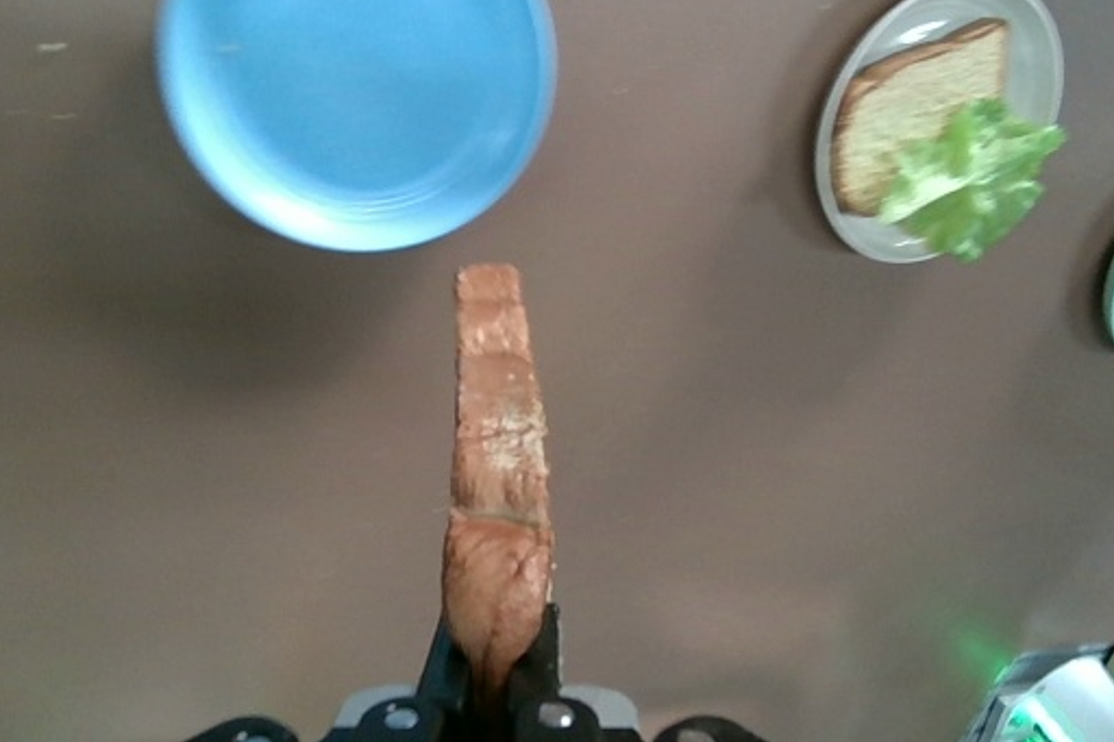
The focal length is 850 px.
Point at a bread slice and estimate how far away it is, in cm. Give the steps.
Pixel: (899, 103)
Endpoints: (834, 175), (998, 19)
Span in pixels = √((998 − 834)² + (175 − 19)²) = 226 px
Real span ≈ 15.1 cm
Distance from the camera = focal length × real span ÷ span in pixels = 850 × 15.1 ÷ 226 = 56.8 cm
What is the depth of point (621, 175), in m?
0.54
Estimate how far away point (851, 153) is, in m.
0.57
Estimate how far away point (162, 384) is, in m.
0.51
